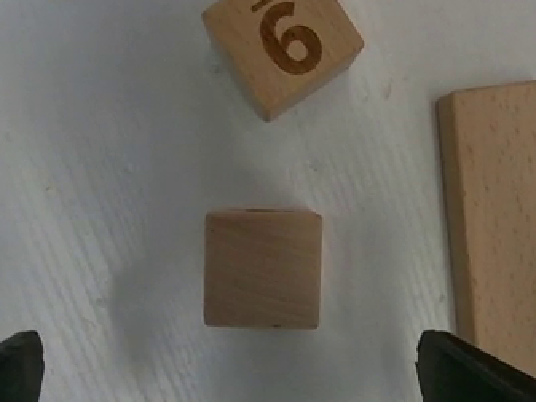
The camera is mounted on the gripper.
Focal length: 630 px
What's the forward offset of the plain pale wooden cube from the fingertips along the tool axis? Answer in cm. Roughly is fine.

about 2cm

